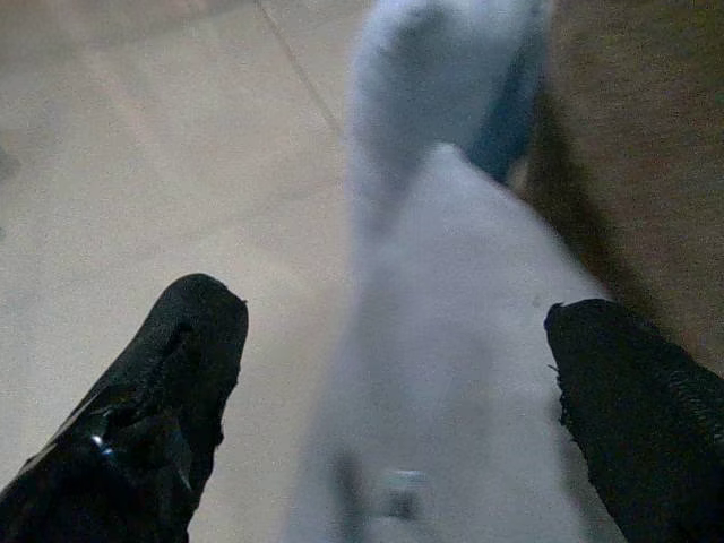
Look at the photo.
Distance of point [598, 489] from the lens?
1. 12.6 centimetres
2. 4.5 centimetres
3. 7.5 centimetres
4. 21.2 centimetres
3

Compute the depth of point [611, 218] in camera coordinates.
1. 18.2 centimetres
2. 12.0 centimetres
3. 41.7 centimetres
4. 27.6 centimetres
1

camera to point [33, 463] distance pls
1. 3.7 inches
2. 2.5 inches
2

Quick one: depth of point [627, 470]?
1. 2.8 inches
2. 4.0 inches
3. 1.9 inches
1

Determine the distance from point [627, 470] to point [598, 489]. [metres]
0.007 metres

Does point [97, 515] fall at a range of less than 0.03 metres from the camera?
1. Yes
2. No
2

